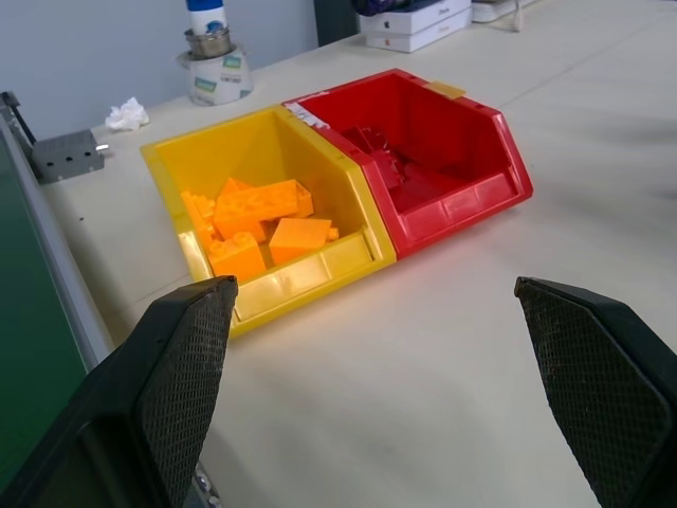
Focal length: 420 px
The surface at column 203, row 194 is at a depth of 0.350m.
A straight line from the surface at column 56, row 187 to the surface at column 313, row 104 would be 0.305m long.
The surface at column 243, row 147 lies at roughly 0.349m from the camera.
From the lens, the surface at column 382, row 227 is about 0.267m away.
